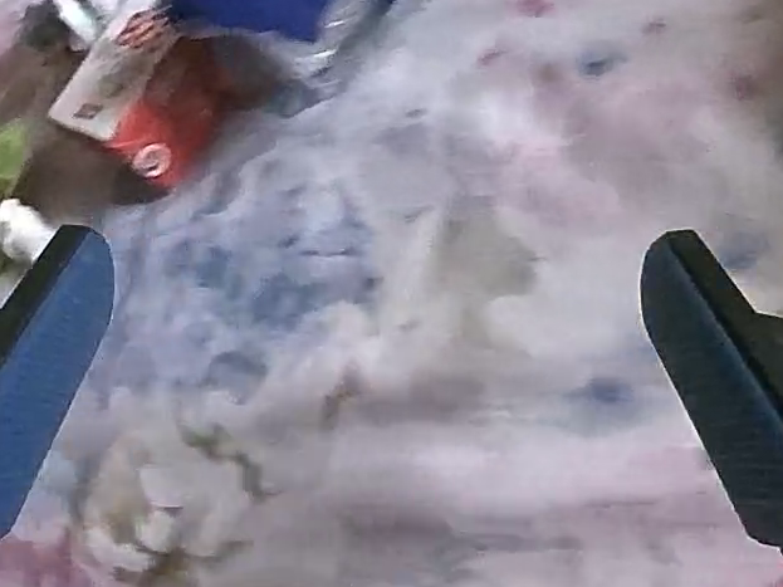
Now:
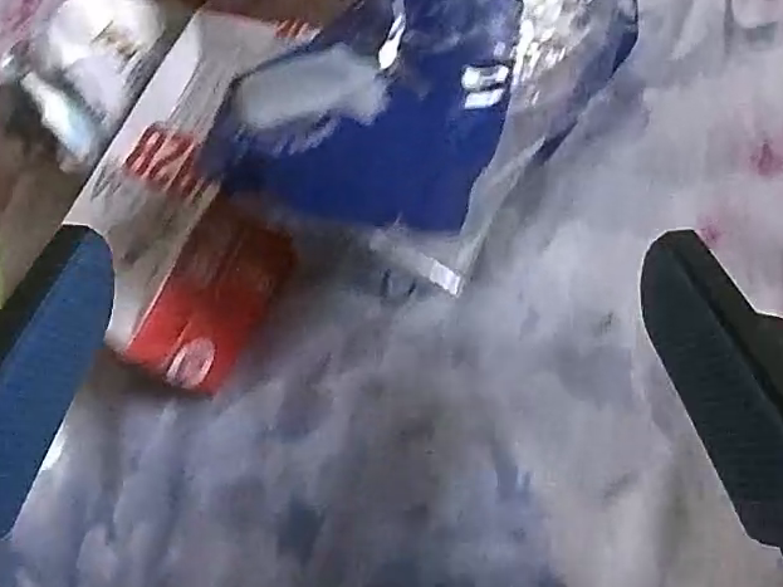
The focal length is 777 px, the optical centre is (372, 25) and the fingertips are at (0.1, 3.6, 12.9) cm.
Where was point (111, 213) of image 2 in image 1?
[103, 70]
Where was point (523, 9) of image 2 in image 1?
out of view
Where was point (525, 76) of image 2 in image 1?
out of view
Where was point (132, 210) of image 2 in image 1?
[119, 66]
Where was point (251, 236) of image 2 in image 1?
[198, 76]
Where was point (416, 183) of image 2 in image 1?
[285, 7]
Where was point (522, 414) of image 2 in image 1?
[361, 173]
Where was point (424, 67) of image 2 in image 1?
out of view
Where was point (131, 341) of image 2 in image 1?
[110, 136]
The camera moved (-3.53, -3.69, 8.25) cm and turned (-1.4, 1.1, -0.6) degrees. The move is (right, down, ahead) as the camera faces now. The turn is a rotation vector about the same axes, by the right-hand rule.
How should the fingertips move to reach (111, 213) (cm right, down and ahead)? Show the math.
Same point in image 1: (103, 70)
Lens distortion: noticeable, but triangulation still works here
With the camera's turn undone = (103, 70) rotated by (1.4, -1.1, 0.6) degrees = (86, 48)
Shift in y = 48 - 213 = -165 px
Pixels from centre = 48 - 25 = 23 px
Depth = (focal length × move down - pixels from centre × move ahead) / shift = (777 × (-3.69) - 23 × 8.25) / (-165) = (-2867.13 - 189.75) / (-165) = -3056.88 / (-165) = 18.5 cm
Right of the camera ≈ -6.6 cm
Down from the camera ≈ 4.8 cm
From the fingertips = (right, down, depth) - fingertips = (-6.6, 4.8, 18.5) - (0.1, 3.6, 12.9) = (-6.7, 1.2, 5.6) cm
Would the fingertips close on that exact spot? no
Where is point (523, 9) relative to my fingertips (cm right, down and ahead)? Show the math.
Same point in image 1: out of view, so can't triangulate
Depth by eye ≈ 13.7 cm
Right of the camera = (x - centre x) × depth / focal length = (523 - 372) × 13.7 / 777 = 2.7 cm
Down from the camera = (y - centre y) × depth / focal length = (9 - 25) × 13.7 / 777 = -0.3 cm
From the fingertips = (right, down, depth) - fingertips = (2.7, -0.3, 13.7) - (0.1, 3.6, 12.9) = (2.6, -3.9, 0.8) cm
Would the fingertips close on that exact spot? no
